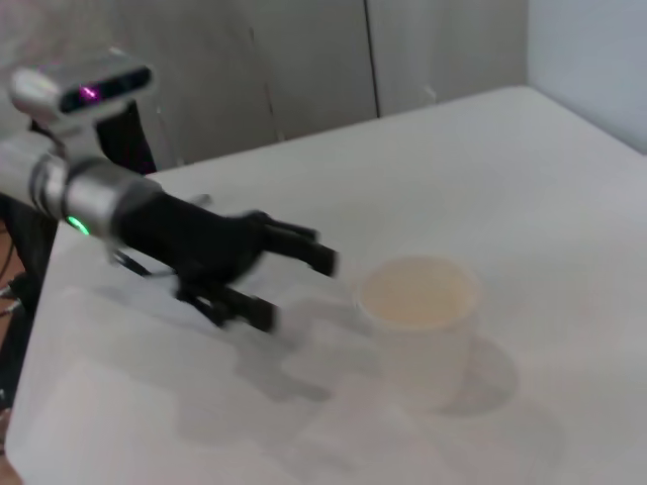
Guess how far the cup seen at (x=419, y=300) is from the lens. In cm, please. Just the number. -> 42.1
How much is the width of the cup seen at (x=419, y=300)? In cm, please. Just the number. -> 6.6
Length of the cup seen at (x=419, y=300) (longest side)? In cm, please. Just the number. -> 9.7
